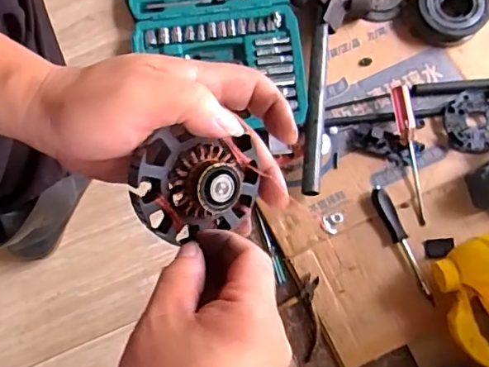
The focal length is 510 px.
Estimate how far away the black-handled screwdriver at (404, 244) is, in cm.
69.5
